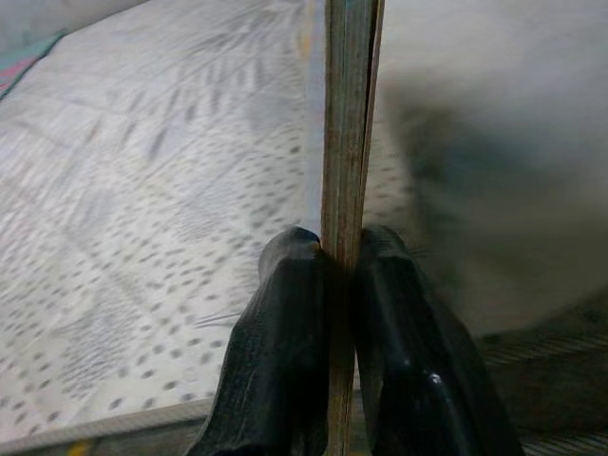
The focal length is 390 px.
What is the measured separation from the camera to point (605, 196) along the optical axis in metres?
0.157

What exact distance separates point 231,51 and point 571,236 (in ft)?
2.180

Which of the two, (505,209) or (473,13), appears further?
(473,13)

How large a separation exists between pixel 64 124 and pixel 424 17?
70.5 cm

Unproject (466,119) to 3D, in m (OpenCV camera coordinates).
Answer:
(0.083, -0.053, 0.194)

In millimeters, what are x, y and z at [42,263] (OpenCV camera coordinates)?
(-287, 43, 422)

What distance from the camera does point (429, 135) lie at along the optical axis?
0.680ft

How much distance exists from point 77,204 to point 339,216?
1.648 ft

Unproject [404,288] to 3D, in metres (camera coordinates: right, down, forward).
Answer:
(0.018, 0.011, 0.067)

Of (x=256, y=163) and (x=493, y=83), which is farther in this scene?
(x=256, y=163)

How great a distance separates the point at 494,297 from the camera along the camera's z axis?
6.53 inches

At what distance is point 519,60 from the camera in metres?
0.186

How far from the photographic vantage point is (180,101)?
0.605 meters

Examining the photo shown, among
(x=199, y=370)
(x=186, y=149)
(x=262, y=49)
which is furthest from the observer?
(x=262, y=49)

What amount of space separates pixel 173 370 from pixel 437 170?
22.3cm

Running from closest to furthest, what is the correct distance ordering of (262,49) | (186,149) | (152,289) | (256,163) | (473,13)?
(473,13), (152,289), (256,163), (186,149), (262,49)

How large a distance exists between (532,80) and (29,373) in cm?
40.9

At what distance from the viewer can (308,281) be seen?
0.227 ft

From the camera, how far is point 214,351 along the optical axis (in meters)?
0.273

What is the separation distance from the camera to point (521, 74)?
7.23 inches

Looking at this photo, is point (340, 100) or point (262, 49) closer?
point (340, 100)

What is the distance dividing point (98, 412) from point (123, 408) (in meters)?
0.021

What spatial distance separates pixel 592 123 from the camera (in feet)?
0.540
